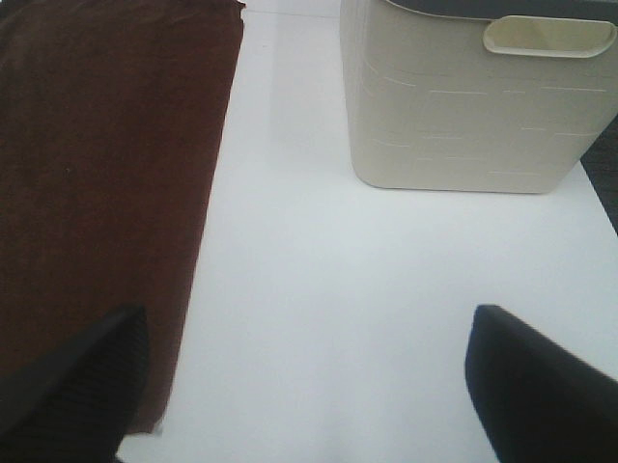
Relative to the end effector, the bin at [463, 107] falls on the right.
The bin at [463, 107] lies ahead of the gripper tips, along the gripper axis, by 29 cm.
